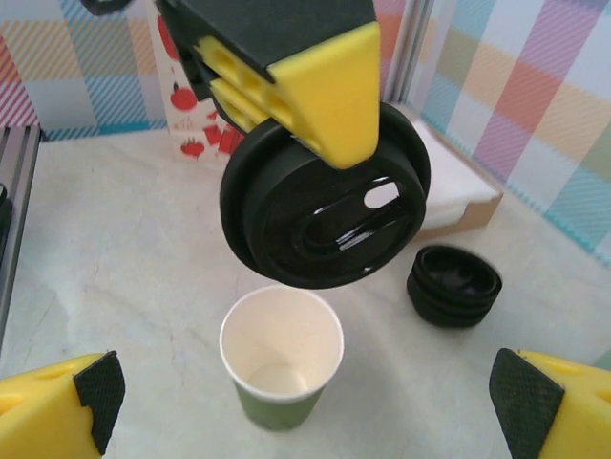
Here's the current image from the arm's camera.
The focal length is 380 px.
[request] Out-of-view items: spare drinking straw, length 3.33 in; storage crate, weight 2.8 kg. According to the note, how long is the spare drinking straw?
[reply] 3.33 in
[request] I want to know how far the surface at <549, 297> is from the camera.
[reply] 17.8 inches
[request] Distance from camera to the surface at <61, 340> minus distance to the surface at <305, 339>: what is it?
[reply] 2.1 inches
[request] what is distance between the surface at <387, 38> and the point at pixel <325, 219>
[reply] 30.5 inches
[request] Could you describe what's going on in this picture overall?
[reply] A black and yellow gripper holds a black lid above an open, empty-looking cup on a pale, marbled surface. Small black round pieces are stacked to the right, and a pastel checked pattern covers the walls behind. Two more yellow and black fingertips poke in at the lower left and right edges.
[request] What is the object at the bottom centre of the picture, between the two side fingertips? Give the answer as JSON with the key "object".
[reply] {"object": "cup"}
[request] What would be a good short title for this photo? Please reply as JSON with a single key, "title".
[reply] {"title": "Putting a Lid on It"}
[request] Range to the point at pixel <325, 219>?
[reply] 5.7 inches
